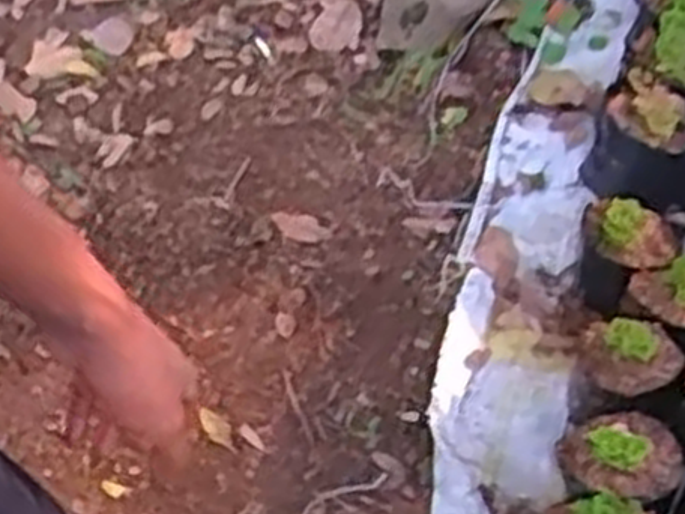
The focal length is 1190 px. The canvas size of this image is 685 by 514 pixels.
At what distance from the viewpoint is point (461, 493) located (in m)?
1.411

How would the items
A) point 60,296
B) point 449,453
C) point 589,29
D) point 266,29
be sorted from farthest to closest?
point 266,29, point 589,29, point 449,453, point 60,296

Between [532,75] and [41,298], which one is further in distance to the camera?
[532,75]

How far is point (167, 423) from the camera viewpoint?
2.152ft

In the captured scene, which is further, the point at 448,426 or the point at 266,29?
the point at 266,29

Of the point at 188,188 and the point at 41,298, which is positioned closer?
the point at 41,298

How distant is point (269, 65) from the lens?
192.2cm

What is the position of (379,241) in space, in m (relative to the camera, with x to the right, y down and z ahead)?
(0.052, -0.022, 1.714)

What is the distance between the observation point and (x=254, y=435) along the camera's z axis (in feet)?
5.115

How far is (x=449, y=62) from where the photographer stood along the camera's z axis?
1.870m

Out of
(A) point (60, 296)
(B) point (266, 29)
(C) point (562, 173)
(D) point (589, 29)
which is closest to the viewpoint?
(A) point (60, 296)

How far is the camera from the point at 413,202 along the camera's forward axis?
171.1cm

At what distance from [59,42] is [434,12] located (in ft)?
2.087

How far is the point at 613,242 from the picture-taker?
1444mm

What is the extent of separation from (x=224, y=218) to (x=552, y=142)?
0.486 meters

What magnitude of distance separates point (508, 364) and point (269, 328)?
14.31 inches

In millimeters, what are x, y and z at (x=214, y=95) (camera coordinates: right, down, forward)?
(-206, -258, 1907)

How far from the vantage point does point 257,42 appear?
6.422 feet

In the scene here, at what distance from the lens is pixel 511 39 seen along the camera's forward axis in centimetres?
180.8

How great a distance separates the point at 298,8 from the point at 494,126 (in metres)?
0.441

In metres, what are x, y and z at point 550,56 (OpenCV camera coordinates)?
(0.307, -0.296, 1.786)

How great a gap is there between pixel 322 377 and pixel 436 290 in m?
0.192

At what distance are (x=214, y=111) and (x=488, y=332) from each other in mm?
616
